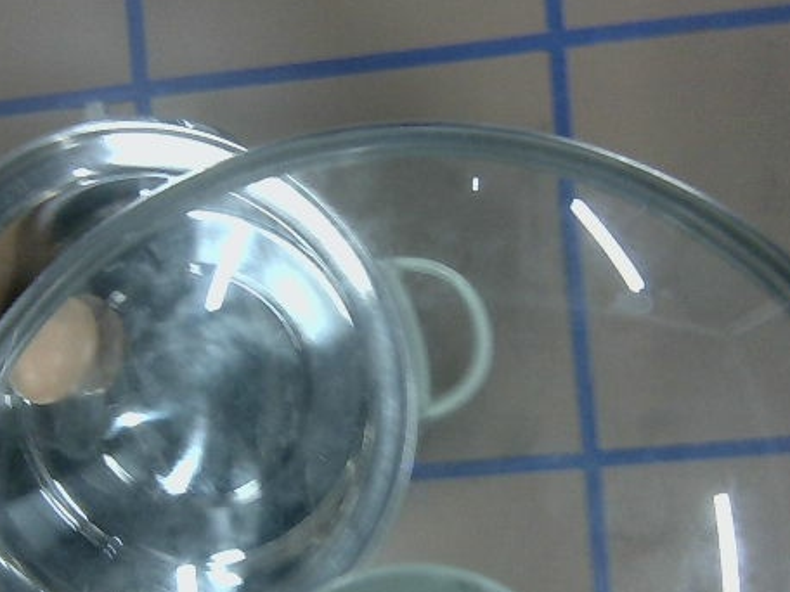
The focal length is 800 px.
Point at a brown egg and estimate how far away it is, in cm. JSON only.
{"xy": [54, 366], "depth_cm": 35.6}
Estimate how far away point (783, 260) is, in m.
0.186
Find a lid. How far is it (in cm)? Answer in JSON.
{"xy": [666, 468], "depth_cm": 47.6}
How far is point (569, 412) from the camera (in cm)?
47.8
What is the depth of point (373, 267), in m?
0.318
